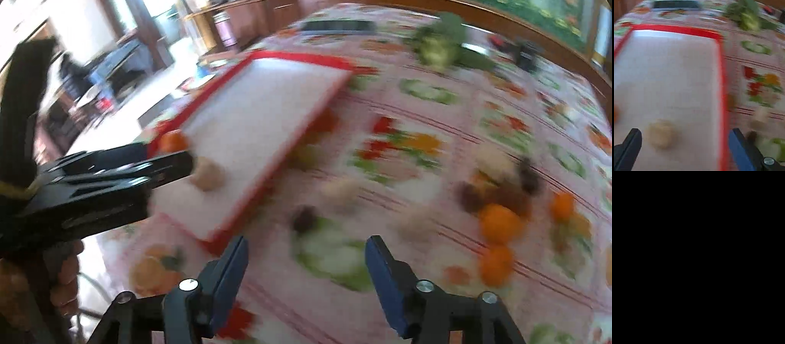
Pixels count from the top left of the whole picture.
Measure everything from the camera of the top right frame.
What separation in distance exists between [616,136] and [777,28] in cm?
56.0

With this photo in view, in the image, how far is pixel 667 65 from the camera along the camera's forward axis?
0.269m

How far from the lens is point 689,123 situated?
0.665 feet

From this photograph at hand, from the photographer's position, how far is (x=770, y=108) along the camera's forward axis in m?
0.238

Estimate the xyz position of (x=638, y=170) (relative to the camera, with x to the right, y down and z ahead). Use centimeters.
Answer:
(-7.3, 10.4, 15.1)

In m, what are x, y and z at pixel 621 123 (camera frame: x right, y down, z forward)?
(-0.110, 0.053, 0.186)

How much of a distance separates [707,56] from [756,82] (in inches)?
4.33

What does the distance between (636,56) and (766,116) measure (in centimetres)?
25.7

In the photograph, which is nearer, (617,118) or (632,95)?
(617,118)

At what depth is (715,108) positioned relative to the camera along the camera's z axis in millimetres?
223

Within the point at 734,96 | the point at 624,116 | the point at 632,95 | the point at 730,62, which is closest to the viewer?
the point at 624,116

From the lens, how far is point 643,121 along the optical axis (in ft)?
0.637

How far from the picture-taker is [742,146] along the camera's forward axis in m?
0.090

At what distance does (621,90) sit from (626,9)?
1409 mm

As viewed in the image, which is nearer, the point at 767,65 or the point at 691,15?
the point at 767,65

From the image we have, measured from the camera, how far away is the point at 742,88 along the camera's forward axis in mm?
259

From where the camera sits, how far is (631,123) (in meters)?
0.189
